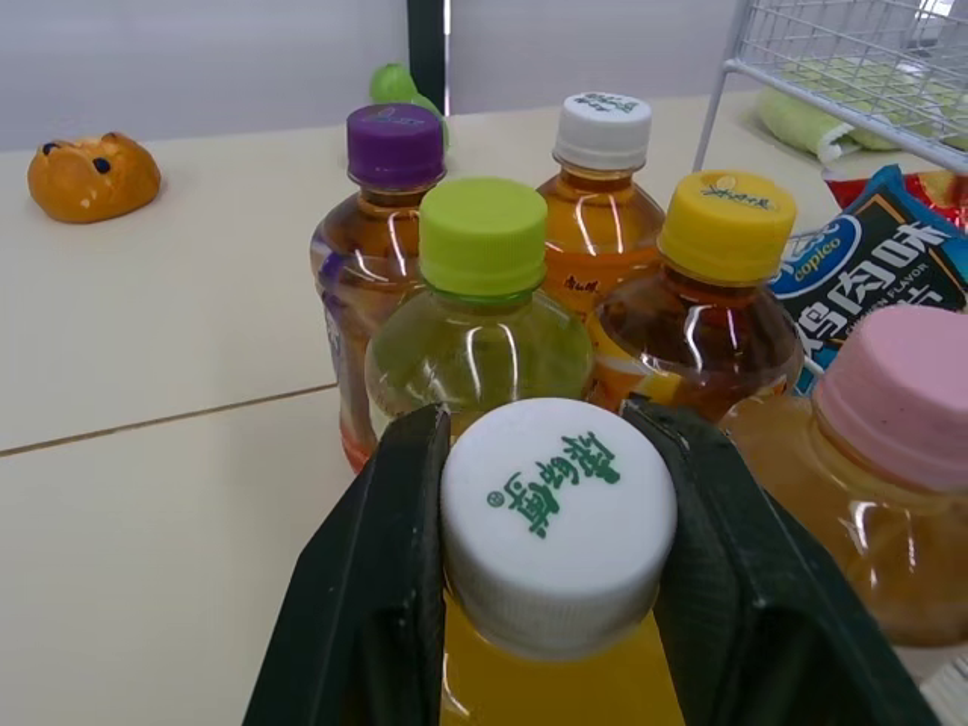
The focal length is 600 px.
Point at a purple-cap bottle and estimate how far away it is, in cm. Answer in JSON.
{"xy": [395, 139], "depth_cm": 17.1}
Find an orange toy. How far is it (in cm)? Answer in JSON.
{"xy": [85, 180], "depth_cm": 41.4}
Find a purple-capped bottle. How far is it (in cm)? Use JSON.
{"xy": [365, 242], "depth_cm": 18.8}
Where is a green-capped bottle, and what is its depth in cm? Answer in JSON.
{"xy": [481, 341], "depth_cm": 14.2}
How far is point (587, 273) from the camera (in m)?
0.199
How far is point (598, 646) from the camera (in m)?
0.074
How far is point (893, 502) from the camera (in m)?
0.101
